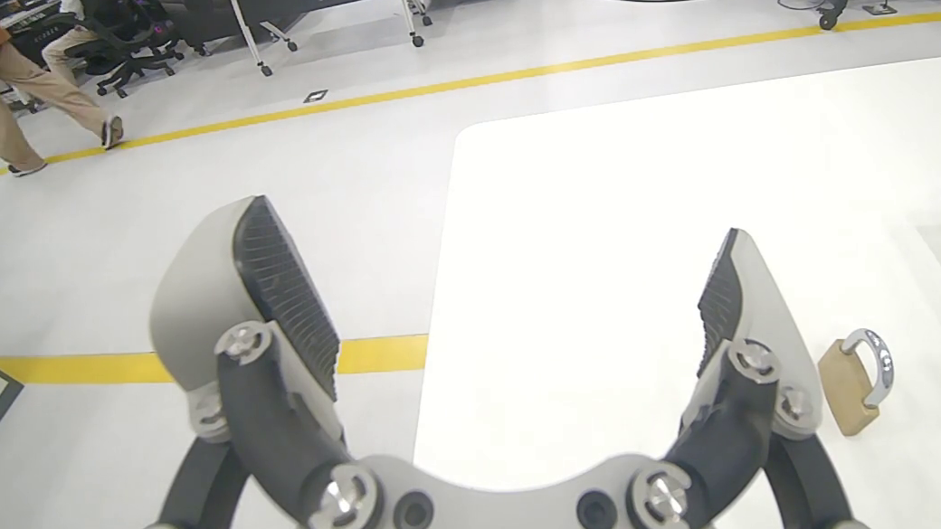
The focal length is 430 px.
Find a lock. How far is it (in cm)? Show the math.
Location: (853, 398)
Edges: (840, 341), (878, 416)
Span in the image = √((878 - 840)² + (416 - 341)²) = 84 px
True span ≈ 4.2 cm
Depth = focal length · true span / span in the image = 430 · 4.2 / 84 = 21.5 cm
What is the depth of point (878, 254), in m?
0.314
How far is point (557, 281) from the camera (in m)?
0.350
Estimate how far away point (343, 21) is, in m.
3.279
